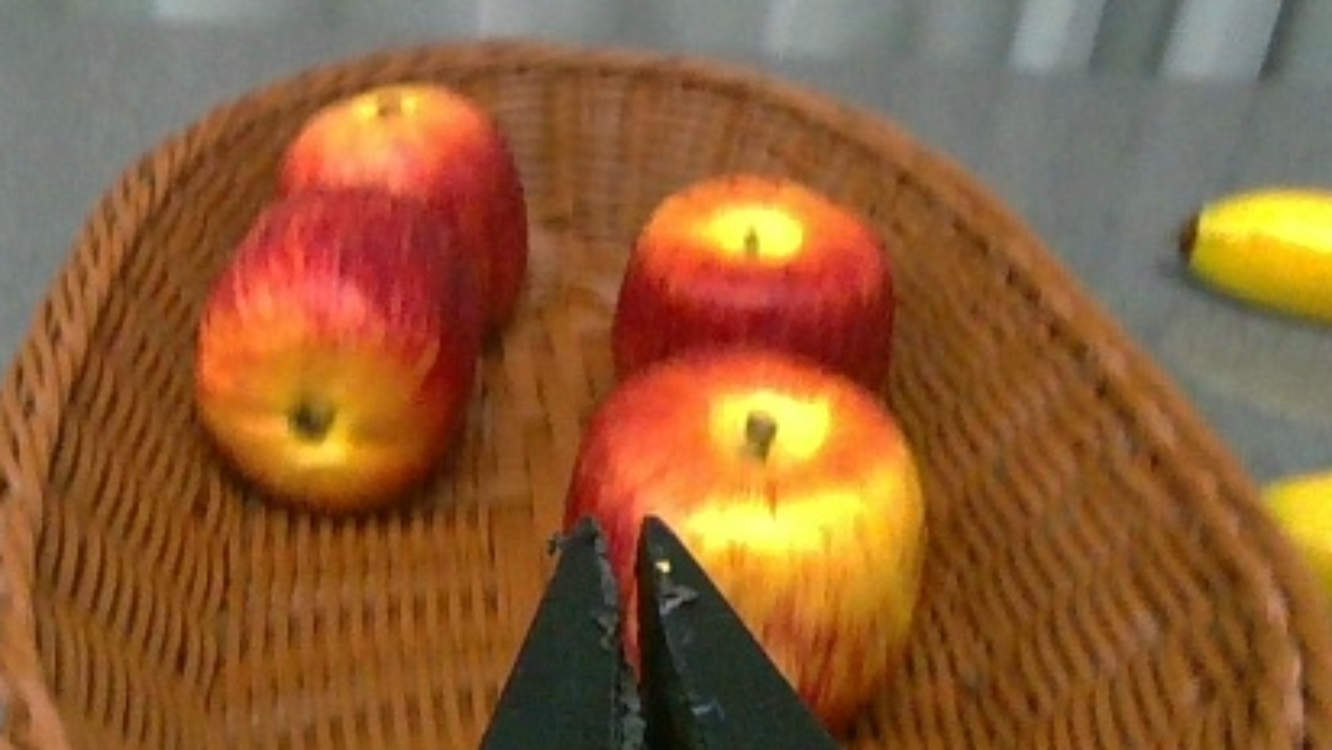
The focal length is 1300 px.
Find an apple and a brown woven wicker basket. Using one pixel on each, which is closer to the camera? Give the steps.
Apple: pixel (771, 460), depth ≈ 23.1 cm
Brown woven wicker basket: pixel (208, 699), depth ≈ 25.5 cm
Depths: 23.1 < 25.5
Closer: apple
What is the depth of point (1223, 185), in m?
0.52
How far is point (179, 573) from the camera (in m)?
0.27
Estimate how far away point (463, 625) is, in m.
0.28
